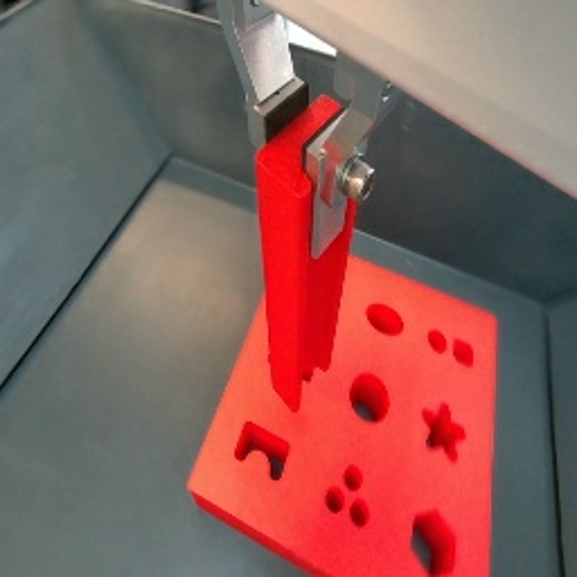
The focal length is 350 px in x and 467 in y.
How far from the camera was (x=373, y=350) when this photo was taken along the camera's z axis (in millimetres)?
336

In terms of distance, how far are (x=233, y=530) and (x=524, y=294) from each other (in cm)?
39.4

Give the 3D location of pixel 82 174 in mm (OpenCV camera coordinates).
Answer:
(-249, -106, 434)

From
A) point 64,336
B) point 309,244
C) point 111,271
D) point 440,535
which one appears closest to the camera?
point 309,244

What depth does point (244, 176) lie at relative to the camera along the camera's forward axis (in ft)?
1.642

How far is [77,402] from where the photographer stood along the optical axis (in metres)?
0.354

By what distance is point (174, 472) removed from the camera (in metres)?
0.328

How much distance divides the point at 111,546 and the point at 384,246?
38.6cm

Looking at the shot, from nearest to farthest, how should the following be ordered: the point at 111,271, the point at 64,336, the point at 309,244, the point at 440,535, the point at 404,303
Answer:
the point at 309,244 → the point at 440,535 → the point at 404,303 → the point at 64,336 → the point at 111,271

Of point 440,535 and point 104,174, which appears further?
point 104,174

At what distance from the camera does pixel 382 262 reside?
0.451 meters

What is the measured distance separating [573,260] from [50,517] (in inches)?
22.16

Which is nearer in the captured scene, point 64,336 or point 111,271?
point 64,336

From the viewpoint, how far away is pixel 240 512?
269 millimetres

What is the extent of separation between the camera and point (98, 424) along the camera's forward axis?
1.131ft

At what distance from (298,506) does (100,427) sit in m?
0.206

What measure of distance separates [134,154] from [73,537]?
35.5 cm

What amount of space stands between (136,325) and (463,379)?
34.2 centimetres

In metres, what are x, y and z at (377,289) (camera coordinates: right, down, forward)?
(0.100, 0.001, 0.368)

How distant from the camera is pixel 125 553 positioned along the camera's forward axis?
0.297 metres

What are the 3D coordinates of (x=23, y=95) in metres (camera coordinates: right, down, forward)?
(-0.299, -0.167, 0.403)

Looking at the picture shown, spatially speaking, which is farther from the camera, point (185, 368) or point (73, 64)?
point (73, 64)

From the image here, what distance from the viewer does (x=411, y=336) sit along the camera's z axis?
0.344 meters
